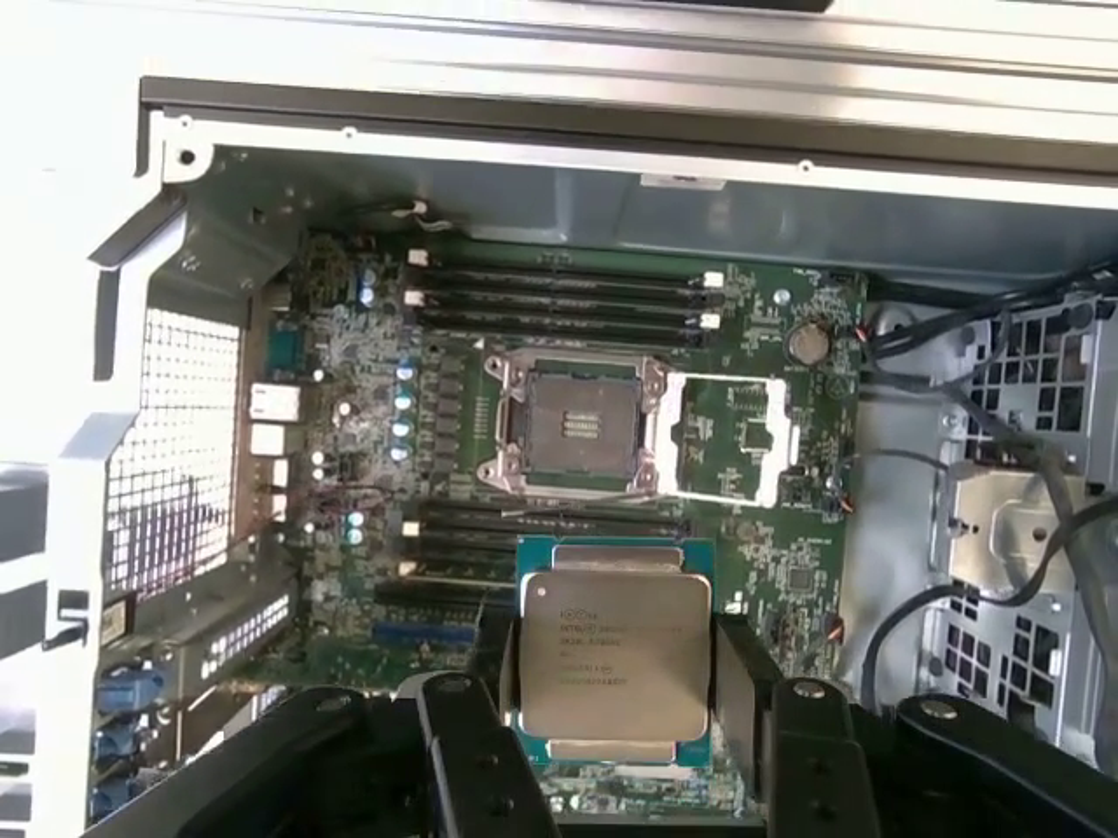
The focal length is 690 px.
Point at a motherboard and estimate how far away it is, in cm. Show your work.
Pixel: (502, 393)
Endpoints: (295, 453), (848, 498)
Size in the image = √((848 − 295)² + (498 − 453)²) = 555 px
Physical size ≈ 28.5 cm
Distance from the camera = focal length × physical size ÷ size in the image = 690 × 28.5 ÷ 555 = 35.4 cm
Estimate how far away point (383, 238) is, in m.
0.355
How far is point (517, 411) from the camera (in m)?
0.357
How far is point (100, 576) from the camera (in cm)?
21.4
